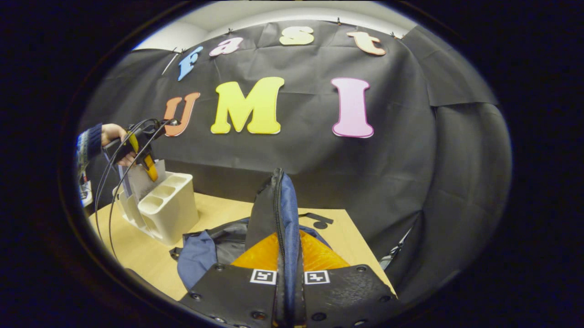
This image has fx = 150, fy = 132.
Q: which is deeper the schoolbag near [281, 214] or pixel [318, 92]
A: pixel [318, 92]
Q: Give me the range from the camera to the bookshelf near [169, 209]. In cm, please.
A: 30.2 cm
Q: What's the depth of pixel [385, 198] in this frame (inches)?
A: 22.8 in
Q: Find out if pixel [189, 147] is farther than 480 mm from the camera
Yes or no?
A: yes
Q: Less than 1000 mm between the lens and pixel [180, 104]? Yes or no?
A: yes
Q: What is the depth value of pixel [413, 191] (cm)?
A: 52.4 cm
